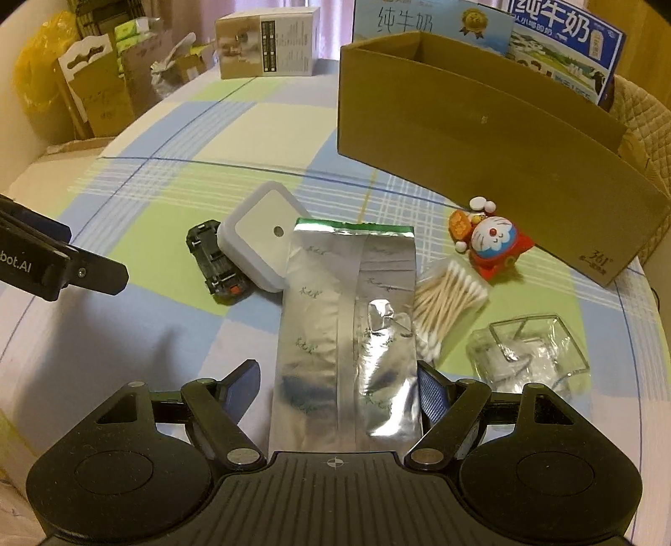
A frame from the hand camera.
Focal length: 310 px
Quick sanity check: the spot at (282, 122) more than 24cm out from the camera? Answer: Yes
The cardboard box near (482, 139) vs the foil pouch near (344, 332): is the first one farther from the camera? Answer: Yes
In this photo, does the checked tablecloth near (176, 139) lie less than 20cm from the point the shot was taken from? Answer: No
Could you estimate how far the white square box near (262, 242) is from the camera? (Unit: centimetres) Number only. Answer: 19.8
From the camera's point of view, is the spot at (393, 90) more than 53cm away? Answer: No
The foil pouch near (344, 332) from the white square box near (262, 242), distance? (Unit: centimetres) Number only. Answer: 8.6
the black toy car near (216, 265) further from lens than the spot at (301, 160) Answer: No
